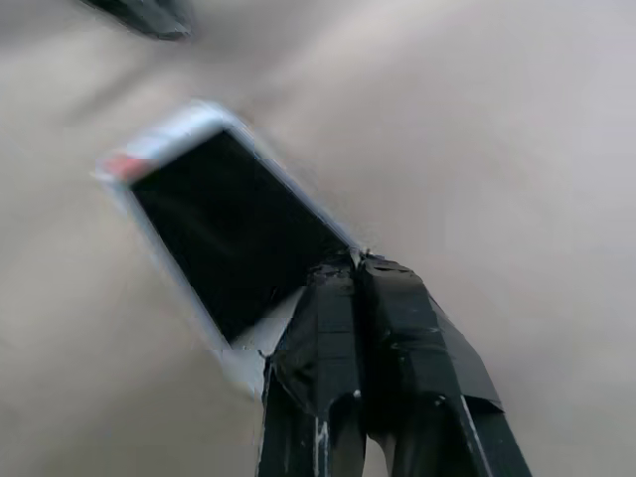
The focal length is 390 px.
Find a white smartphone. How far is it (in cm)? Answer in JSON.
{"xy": [177, 173], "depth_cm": 16.4}
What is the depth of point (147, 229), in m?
0.153
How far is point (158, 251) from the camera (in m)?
0.148
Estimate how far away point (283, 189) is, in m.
0.155
